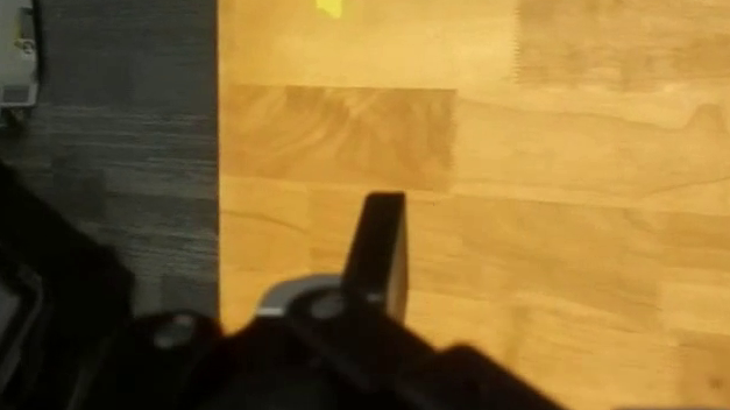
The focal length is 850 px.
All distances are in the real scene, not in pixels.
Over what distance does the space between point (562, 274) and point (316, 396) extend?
49.3 cm

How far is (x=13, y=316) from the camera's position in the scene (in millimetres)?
1650

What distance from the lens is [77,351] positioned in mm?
1863

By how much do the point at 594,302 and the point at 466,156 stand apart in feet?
0.452

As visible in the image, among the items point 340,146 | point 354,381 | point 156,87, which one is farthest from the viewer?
point 156,87

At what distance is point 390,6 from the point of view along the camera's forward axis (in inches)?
25.19

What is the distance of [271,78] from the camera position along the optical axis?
71.0 cm

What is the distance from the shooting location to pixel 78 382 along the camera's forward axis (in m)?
1.897

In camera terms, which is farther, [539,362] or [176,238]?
[176,238]

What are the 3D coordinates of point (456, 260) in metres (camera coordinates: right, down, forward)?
(0.068, 0.041, 0.633)

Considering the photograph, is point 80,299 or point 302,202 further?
point 80,299

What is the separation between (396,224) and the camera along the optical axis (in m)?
0.144

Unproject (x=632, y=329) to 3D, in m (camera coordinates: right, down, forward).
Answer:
(0.179, 0.083, 0.563)

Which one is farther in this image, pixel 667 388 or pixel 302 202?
pixel 302 202

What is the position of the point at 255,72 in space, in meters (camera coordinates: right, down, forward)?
(-0.090, -0.110, 0.718)

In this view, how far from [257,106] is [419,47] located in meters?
0.161

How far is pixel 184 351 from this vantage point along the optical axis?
0.358ft

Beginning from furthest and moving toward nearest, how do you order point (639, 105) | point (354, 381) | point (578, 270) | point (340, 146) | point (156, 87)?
1. point (156, 87)
2. point (340, 146)
3. point (578, 270)
4. point (639, 105)
5. point (354, 381)

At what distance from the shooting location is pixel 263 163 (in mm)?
725

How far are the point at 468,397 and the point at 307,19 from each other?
0.619m

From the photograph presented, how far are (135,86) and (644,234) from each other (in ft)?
4.949

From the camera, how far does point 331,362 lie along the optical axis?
10.8cm

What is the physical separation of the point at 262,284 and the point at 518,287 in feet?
0.773
